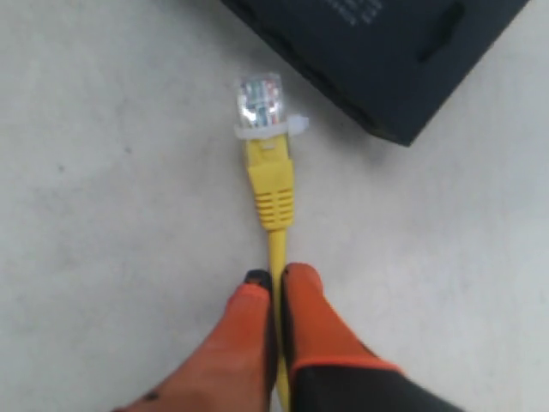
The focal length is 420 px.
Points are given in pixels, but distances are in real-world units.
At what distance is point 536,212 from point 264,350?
119 mm

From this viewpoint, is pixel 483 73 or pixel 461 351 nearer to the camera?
pixel 483 73

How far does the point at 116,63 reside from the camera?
0.112 meters

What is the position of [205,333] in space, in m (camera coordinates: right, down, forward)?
(-0.022, 0.046, 0.136)

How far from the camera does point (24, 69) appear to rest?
10.8 cm

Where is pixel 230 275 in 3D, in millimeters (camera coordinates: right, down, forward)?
(-14, 28, 132)

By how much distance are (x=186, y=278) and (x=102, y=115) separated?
0.053 metres

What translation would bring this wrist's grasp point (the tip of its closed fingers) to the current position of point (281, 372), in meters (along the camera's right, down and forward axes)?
(0.001, 0.020, 0.003)

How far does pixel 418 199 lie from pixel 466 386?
7.9 centimetres

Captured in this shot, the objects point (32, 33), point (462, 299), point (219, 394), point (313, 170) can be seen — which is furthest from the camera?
point (462, 299)

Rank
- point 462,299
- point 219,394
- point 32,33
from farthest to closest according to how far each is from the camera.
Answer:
point 462,299 > point 32,33 > point 219,394

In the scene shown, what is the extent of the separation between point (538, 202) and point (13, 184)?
16.5 cm

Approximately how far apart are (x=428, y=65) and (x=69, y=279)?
0.371 feet

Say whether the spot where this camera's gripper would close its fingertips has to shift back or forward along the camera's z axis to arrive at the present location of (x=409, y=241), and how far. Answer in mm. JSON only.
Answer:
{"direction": "forward", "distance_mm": 22}

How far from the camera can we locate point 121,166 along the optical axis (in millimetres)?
118

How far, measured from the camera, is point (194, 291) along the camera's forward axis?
0.131 meters

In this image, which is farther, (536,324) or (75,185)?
(536,324)

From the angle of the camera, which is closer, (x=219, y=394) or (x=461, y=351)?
(x=219, y=394)

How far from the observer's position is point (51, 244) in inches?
4.72

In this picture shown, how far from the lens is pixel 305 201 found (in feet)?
0.431

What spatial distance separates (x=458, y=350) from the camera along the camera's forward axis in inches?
6.17

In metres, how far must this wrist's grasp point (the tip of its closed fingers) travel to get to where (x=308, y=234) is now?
0.025

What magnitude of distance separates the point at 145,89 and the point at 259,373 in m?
0.080

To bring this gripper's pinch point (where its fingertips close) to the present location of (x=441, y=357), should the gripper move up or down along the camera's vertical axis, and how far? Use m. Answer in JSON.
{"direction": "down", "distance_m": 0.028}

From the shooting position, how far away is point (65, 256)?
0.399 ft

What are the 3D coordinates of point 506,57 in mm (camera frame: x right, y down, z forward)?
(73, -41, 133)

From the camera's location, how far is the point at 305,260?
0.447 feet
